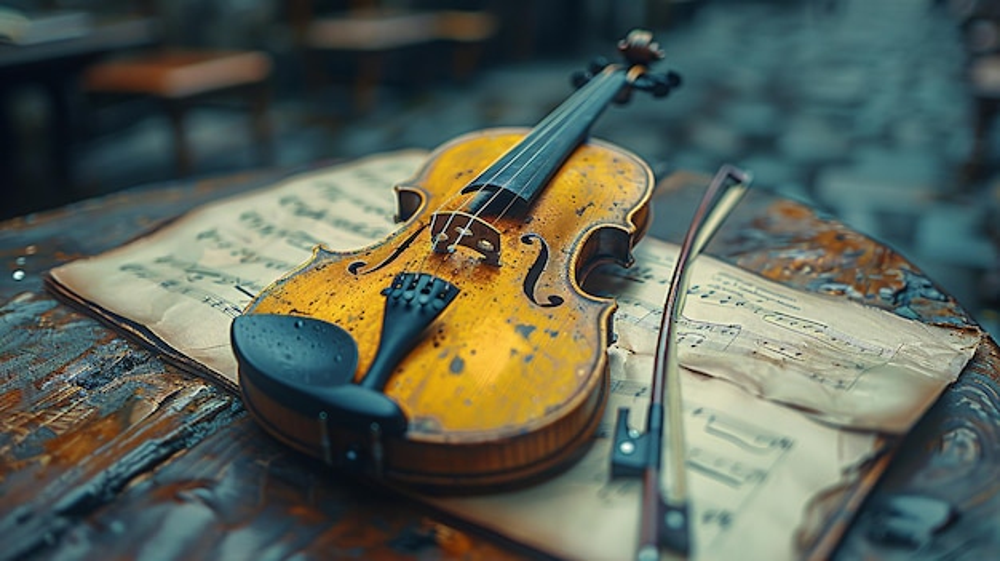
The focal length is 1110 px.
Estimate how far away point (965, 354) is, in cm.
68.1
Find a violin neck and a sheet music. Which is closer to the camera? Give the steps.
Violin neck: at (547, 144), depth ≈ 81.6 cm
Sheet music: at (789, 342), depth ≈ 69.5 cm
Comparison: 69.5 < 81.6
Answer: sheet music
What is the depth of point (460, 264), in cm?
67.0
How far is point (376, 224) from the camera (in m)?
0.876
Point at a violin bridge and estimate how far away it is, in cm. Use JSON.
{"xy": [465, 235], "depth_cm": 67.4}
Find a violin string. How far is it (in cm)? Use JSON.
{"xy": [534, 152], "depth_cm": 80.2}
